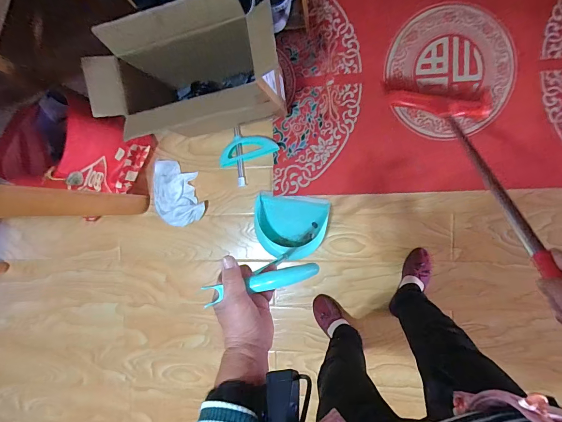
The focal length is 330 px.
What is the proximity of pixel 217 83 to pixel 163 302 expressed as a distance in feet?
2.59

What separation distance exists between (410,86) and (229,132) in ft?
2.00

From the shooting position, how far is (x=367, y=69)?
1084mm

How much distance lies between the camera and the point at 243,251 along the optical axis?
116.0 cm

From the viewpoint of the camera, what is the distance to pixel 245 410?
31.9 centimetres

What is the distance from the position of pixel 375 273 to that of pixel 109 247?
95.4 centimetres

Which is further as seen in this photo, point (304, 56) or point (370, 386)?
point (304, 56)

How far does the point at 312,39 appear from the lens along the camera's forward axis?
109.2 centimetres

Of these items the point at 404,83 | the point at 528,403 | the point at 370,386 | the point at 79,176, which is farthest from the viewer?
the point at 404,83

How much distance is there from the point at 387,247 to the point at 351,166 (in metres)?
0.30

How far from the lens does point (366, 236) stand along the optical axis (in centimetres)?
111.7

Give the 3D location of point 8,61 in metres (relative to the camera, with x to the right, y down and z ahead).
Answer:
(-0.718, -0.392, 0.915)

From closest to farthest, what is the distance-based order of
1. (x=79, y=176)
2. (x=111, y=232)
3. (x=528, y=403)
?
(x=528, y=403)
(x=79, y=176)
(x=111, y=232)

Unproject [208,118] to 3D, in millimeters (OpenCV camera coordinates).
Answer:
(-232, -296, 1089)

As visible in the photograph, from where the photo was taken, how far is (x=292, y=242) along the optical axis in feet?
3.72

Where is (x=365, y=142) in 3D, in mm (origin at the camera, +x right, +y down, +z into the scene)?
(283, -226, 1090)

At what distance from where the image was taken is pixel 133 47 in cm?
90.4

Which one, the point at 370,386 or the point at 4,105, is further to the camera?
the point at 4,105

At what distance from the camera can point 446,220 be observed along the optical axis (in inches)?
42.04

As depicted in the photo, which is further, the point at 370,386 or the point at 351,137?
the point at 351,137

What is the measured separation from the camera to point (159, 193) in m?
1.16

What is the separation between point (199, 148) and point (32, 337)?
1.00m

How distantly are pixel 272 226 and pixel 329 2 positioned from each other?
2.483 feet
